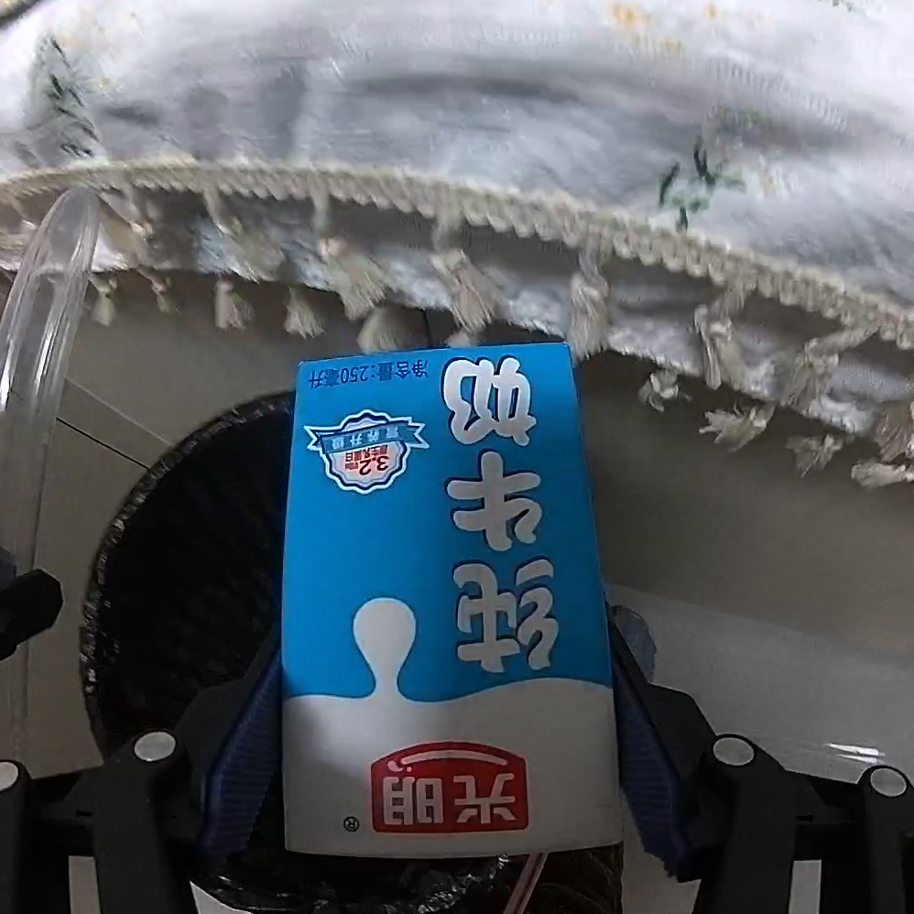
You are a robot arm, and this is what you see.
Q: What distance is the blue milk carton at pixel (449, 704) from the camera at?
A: 9.8 centimetres
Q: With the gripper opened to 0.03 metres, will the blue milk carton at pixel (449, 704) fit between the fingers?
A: no
